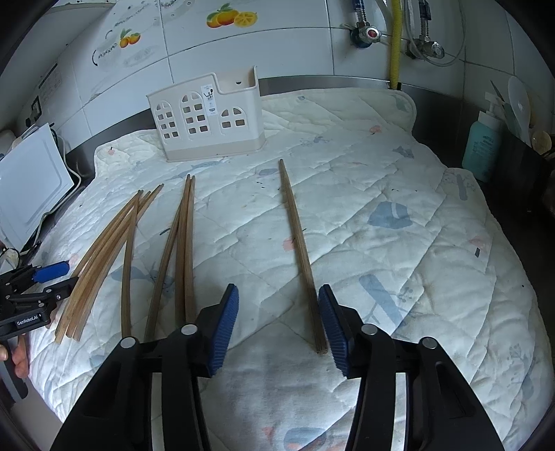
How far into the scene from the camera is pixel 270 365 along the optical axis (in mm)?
104

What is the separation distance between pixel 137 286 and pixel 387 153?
1.186 ft

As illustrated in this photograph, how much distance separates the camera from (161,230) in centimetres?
20.4

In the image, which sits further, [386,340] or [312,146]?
[312,146]

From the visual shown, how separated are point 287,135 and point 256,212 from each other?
224 mm

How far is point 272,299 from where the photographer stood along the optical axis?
0.448 feet

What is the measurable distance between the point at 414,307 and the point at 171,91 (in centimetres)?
40.0

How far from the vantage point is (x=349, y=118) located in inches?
13.52

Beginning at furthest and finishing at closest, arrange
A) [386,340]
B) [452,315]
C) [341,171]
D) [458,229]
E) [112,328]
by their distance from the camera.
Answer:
[341,171], [458,229], [112,328], [452,315], [386,340]

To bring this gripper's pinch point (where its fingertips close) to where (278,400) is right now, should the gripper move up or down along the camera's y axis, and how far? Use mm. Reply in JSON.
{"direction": "down", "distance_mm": 51}

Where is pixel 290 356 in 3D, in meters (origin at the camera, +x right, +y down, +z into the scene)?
(0.008, 0.068, 0.107)

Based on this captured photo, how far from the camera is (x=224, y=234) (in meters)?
0.188

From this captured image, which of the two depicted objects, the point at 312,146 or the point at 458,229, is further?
the point at 312,146

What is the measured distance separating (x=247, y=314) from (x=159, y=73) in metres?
0.499

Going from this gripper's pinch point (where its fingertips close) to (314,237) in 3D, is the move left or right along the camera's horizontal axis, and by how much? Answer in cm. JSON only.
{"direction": "right", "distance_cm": 2.9}

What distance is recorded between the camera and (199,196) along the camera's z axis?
0.240 m

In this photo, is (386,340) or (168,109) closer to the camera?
(386,340)

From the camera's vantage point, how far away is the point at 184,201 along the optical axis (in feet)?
0.742

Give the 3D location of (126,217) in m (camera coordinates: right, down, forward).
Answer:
(-0.200, -0.025, 0.232)

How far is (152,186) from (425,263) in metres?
0.359

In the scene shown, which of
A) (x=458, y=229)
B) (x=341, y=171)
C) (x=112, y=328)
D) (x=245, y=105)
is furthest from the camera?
(x=245, y=105)

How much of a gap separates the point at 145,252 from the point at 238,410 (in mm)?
166

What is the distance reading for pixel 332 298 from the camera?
0.344 ft

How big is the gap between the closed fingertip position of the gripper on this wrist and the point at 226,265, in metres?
0.053

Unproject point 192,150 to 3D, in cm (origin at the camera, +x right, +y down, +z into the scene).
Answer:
(-14.5, -14.7, 32.5)

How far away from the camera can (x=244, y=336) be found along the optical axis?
0.119m

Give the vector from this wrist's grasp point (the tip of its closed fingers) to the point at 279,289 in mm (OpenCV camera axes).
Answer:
(0, 0, 12)
